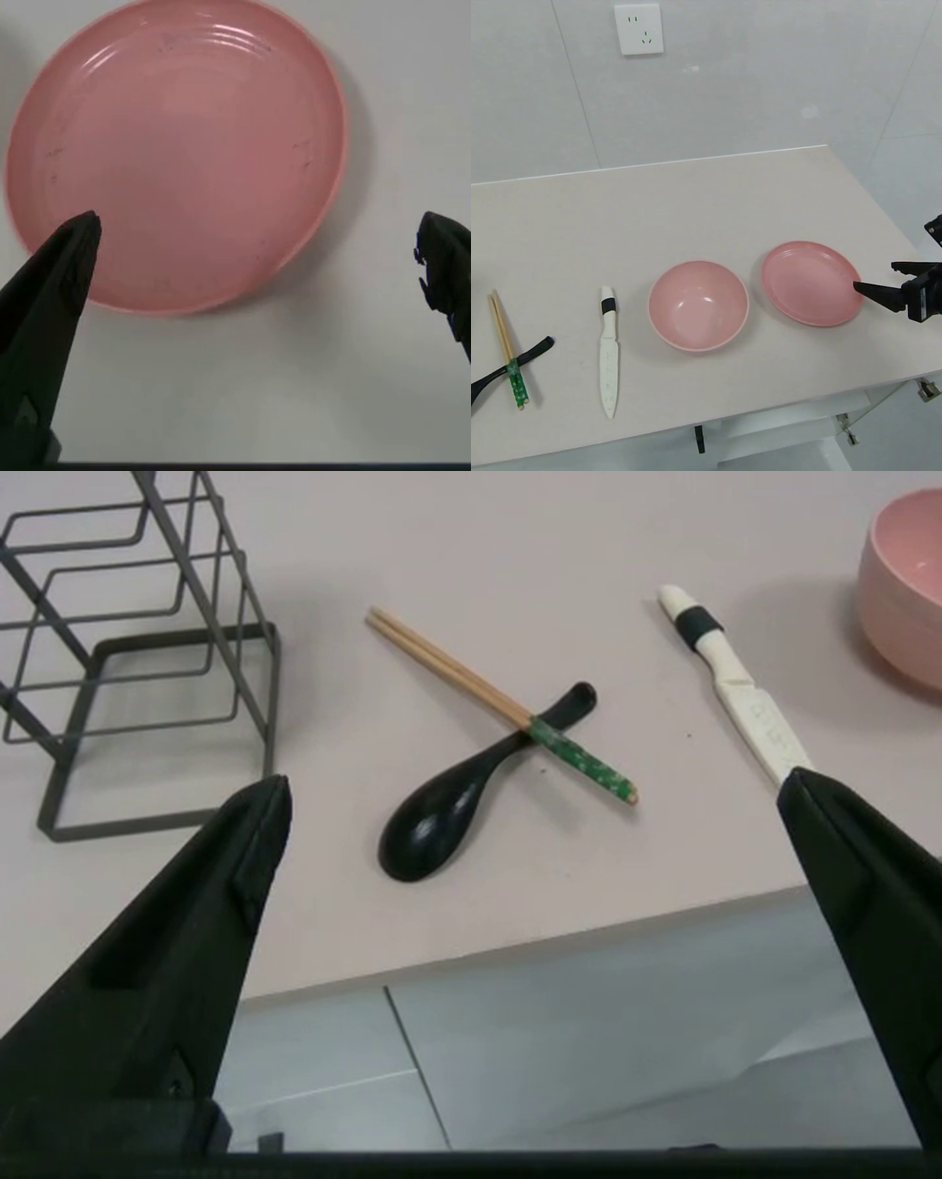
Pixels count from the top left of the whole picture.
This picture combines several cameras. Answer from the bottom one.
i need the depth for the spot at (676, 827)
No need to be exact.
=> Approximately 32 cm
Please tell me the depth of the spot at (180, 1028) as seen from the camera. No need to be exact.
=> Approximately 8 cm
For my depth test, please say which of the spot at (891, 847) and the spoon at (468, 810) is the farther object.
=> The spoon at (468, 810)
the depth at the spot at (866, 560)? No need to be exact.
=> Approximately 36 cm
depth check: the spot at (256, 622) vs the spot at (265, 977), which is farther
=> The spot at (256, 622)
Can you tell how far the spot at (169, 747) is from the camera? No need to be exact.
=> Approximately 37 cm
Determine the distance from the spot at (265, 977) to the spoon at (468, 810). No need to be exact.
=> Approximately 12 cm
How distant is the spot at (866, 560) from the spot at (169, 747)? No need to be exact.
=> Approximately 41 cm
